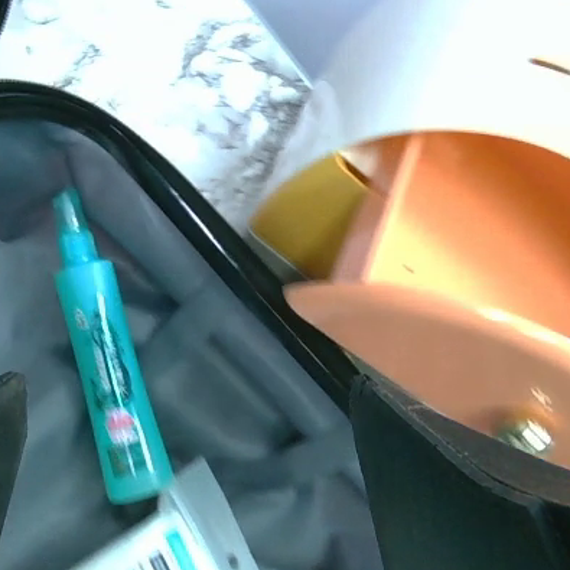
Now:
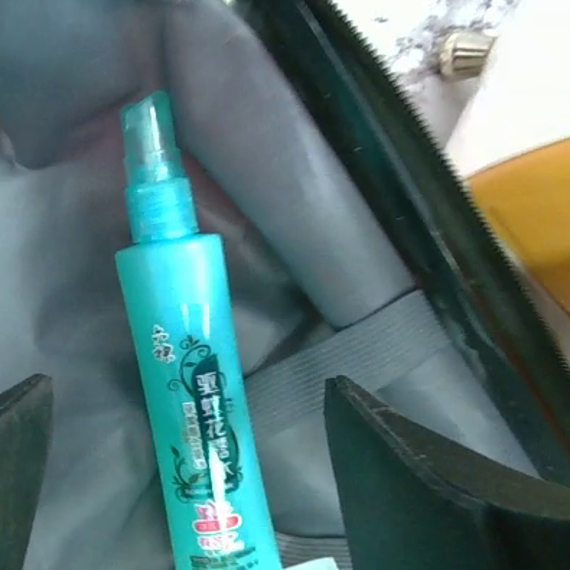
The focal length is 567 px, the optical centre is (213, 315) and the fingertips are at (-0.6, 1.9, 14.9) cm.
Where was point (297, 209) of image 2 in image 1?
[147, 240]
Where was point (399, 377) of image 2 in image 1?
[217, 327]
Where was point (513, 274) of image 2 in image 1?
[263, 262]
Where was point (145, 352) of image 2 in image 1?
[72, 326]
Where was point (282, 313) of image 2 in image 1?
[157, 308]
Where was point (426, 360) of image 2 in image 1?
[230, 316]
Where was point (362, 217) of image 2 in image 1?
[180, 240]
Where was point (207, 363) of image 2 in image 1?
[107, 328]
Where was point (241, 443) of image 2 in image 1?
[131, 374]
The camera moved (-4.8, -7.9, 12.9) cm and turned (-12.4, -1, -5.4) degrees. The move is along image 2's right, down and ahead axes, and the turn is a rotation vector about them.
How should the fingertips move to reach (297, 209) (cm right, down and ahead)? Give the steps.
Same point in image 1: (147, 240)
Lens distortion: small
Without the rotation = (147, 240) rotated by (12.4, 1, 5.4) degrees = (167, 104)
Shift in x = 167 - 297 = -130 px
Pixels from centre = 167 - 213 = -46 px
Depth = (focal length * move right - pixels from centre * move ahead) / shift = (567 * (-4.8) - (-46) * 12.9) / (-130) = (-2721.6 - (-593.4)) / (-130) = -2128.2 / (-130) = 16.4 cm
Right of the camera = (x - centre x) * depth / focal length = (297 - 213) * 16.4 / 567 = 2.4 cm
Down from the camera = (y - centre y) * depth / focal length = (209 - 315) * 16.4 / 567 = -3.1 cm
Offset = (right, down, depth) - fingertips = (2.4, -3.1, 16.4) - (-0.6, 1.9, 14.9) = (3.0, -5.0, 1.5) cm
Would the fingertips close on that exact spot? no
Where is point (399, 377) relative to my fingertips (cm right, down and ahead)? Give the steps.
Same point in image 1: (217, 327)
Lens distortion: small
Without the rotation = (217, 327) rotated by (12.4, 1, 5.4) degrees = (232, 204)
Shift in y = 204 - 377 = -173 px
Pixels from centre = 204 - 315 = -111 px
Depth = (focal length * move down - pixels from centre * move ahead) / shift = (567 * (-7.9) - (-111) * 12.9) / (-173) = (-4479.3 - (-1431.9)) / (-173) = -3047.4 / (-173) = 17.6 cm
Right of the camera = (x - centre x) * depth / focal length = (399 - 213) * 17.6 / 567 = 5.8 cm
Down from the camera = (y - centre y) * depth / focal length = (377 - 315) * 17.6 / 567 = 1.9 cm
Offset = (right, down, depth) - fingertips = (5.8, 1.9, 17.6) - (-0.6, 1.9, 14.9) = (6.4, 0.0, 2.7) cm
Would the fingertips close on that exact spot? no
